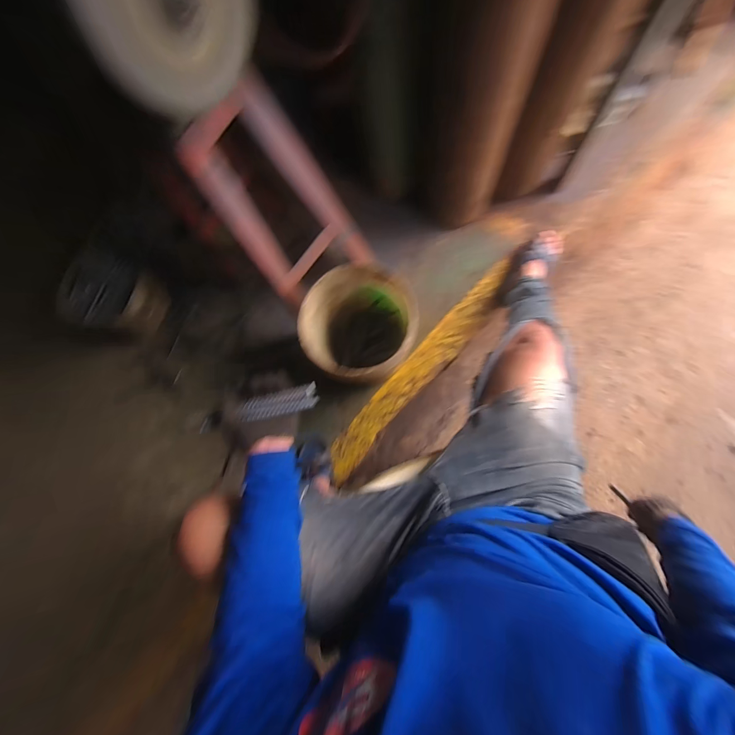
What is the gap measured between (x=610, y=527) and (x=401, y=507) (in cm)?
28.9

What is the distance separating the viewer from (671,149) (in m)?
1.328

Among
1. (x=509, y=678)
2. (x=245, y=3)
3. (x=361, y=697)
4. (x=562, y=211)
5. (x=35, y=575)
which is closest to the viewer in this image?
(x=509, y=678)

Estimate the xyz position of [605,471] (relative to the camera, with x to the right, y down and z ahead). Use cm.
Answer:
(81.6, 35.6, 109.1)

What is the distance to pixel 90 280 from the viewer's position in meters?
0.924

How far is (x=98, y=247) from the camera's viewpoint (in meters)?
0.956

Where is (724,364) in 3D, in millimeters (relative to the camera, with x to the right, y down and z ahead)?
(1421, -10, 1267)

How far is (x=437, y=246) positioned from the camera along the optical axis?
1114mm

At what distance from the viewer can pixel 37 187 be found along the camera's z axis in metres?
0.804

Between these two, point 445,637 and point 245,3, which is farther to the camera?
point 245,3

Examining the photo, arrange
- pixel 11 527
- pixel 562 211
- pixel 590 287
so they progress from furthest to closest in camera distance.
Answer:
pixel 590 287 → pixel 562 211 → pixel 11 527

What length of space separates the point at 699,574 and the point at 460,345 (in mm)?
770

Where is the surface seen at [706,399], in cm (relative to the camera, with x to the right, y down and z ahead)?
(128.9, 12.0, 121.0)

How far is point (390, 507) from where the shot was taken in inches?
20.76

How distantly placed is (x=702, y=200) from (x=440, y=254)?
1270mm

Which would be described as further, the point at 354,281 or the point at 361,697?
the point at 354,281

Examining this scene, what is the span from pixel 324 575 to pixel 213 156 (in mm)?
699

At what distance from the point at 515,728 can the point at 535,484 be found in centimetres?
35.9

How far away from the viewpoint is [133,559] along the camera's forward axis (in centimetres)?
115.0

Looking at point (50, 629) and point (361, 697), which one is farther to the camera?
point (50, 629)

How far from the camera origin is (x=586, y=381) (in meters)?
1.179

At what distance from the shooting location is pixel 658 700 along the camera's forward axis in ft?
0.573

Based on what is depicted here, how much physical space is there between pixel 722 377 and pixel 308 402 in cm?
165.8
